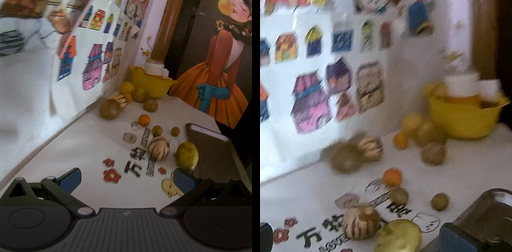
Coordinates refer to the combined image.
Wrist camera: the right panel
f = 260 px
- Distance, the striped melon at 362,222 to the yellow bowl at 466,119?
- around 348 mm
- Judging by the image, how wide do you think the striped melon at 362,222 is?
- around 53 mm
